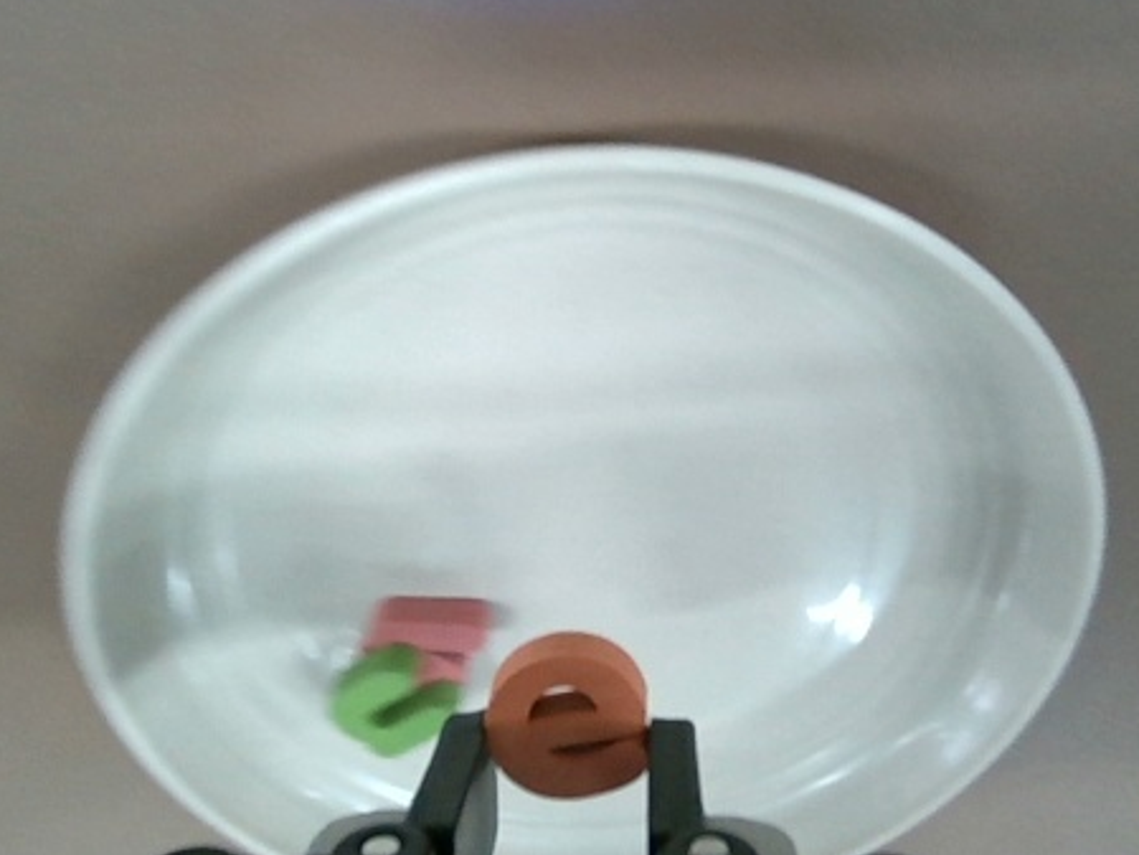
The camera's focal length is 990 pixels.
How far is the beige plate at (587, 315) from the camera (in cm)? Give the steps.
Actual size ≈ 18.8 cm
Edges: (67, 501), (1105, 516)
Apparent size = √((1105 − 67)² + (516 − 501)²) = 1038 px
Distance = focal length × actual size ÷ apparent size = 990 × 18.8 ÷ 1038 = 17.9 cm
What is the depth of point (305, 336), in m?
0.171
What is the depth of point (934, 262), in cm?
15.8
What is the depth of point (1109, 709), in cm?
26.2
